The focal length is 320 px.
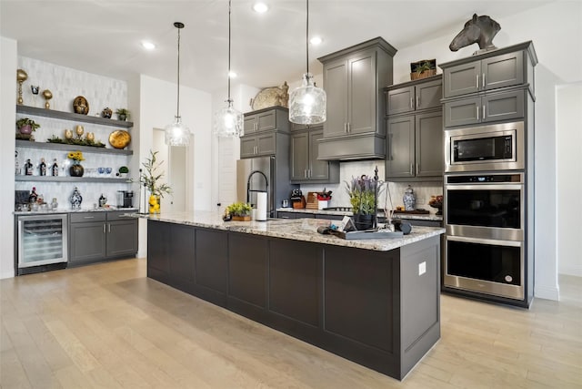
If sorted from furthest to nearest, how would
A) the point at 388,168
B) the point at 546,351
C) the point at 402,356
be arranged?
the point at 388,168 → the point at 546,351 → the point at 402,356

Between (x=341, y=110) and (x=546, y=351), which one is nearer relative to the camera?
(x=546, y=351)

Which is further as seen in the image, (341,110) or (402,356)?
(341,110)

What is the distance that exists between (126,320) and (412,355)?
97.1 inches

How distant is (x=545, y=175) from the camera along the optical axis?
142 inches

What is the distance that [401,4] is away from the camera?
355 cm

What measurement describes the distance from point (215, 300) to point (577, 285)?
4.42m

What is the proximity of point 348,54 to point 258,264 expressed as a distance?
3.32 m

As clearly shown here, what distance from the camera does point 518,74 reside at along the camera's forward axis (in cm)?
325

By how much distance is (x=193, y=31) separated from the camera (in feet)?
13.9

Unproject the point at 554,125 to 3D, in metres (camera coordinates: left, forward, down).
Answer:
(-2.91, 3.56, -0.76)

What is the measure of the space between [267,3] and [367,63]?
1.60m

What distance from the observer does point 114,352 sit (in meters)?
2.38

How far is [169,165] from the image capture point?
7480mm

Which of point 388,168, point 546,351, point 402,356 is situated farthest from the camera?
point 388,168

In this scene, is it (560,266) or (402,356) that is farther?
(560,266)

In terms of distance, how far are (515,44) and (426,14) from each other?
993mm

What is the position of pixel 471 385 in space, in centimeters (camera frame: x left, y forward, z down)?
(-110, 196, 116)

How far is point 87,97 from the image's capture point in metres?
5.71

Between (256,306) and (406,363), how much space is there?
1.34 m

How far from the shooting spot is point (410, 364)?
7.00 feet

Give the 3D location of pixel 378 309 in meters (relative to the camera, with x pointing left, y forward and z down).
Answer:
(-0.57, 2.11, 0.75)

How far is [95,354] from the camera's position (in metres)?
2.34
